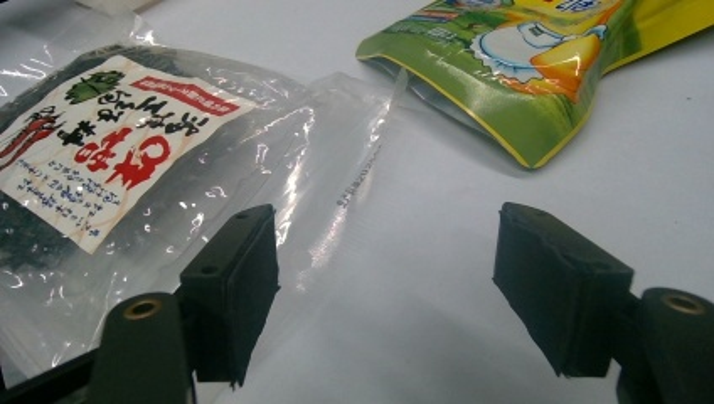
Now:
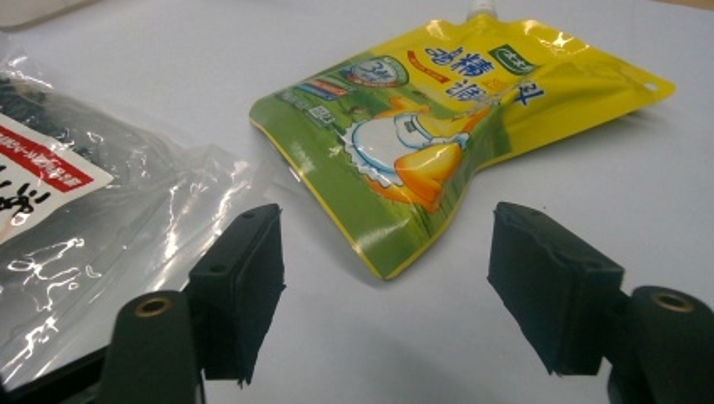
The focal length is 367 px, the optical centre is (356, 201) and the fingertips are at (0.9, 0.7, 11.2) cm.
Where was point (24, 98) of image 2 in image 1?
[162, 54]
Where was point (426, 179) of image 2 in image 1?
[567, 70]
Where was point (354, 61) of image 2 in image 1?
out of view
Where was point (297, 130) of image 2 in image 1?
[419, 49]
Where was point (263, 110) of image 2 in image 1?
[374, 44]
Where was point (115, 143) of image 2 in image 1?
[250, 79]
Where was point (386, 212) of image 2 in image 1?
[528, 105]
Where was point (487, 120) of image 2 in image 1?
[622, 11]
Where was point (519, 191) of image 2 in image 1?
[655, 88]
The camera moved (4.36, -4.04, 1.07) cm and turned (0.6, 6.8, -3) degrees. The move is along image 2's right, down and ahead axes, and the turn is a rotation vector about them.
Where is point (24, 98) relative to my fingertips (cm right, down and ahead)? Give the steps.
Match in image 1: (162, 54)
Lens distortion: small
With the camera's turn undone = (162, 54) rotated by (-0.6, -6.8, 3) degrees = (112, 36)
Disparity in x = 112 - 24 = 88 px
Pixels from centre = 112 - 356 = -244 px
Depth = (focal length * move right - pixels from centre * move ahead) / disparity = (367 * 4.36 - (-244) * 1.07) / 88 = (1600.12 - (-261.08)) / 88 = 1861.2 / 88 = 21.2 cm
Right of the camera ≈ -19.4 cm
Down from the camera ≈ -6.0 cm
Offset = (right, down, depth) - fingertips = (-19.4, -6.0, 21.2) - (0.9, 0.7, 11.2) = (-20.3, -6.7, 10.0) cm
Is that point where the fingertips would close? no
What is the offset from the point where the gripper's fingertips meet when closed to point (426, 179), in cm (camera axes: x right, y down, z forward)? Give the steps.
Match in image 1: (567, 70)
Lens distortion: small
With the camera's turn undone = (567, 70) rotated by (-0.6, -6.8, 3) degrees = (518, 91)
Disparity in x = 518 - 426 = 92 px
Pixels from centre = 518 - 356 = 162 px
Depth = (focal length * move right - pixels from centre * move ahead) / disparity = (367 * 4.36 - 162 * 1.07) / 92 = (1600.12 - 173.34) / 92 = 1426.78 / 92 = 15.5 cm
Right of the camera = (x - centre x) * depth / focal length = (426 - 356) * 15.5 / 367 = 3.0 cm
Down from the camera = (y - centre y) * depth / focal length = (179 - 201) * 15.5 / 367 = -0.9 cm
Offset = (right, down, depth) - fingertips = (3.0, -0.9, 15.5) - (0.9, 0.7, 11.2) = (2.1, -1.6, 4.3) cm
Is that point where the fingertips would close? no
